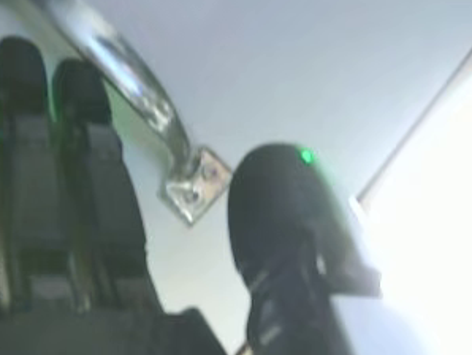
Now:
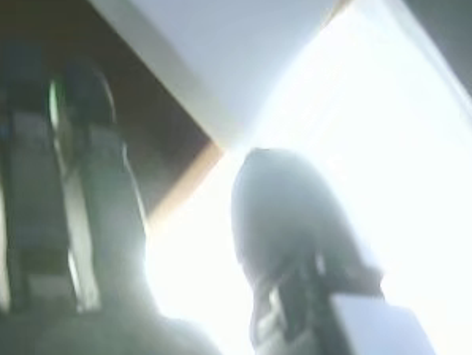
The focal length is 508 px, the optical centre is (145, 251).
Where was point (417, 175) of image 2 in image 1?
out of view
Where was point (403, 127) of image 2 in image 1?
out of view
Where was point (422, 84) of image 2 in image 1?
out of view
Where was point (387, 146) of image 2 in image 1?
out of view
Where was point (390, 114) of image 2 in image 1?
out of view
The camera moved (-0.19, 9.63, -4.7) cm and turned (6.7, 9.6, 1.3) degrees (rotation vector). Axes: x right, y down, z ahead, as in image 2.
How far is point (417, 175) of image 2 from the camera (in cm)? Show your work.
Match in image 1: out of view, so can't triangulate
Estimated depth ≈ 59.9 cm
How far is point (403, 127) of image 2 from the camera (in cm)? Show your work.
Match in image 1: out of view, so can't triangulate
Estimated depth ≈ 59.9 cm
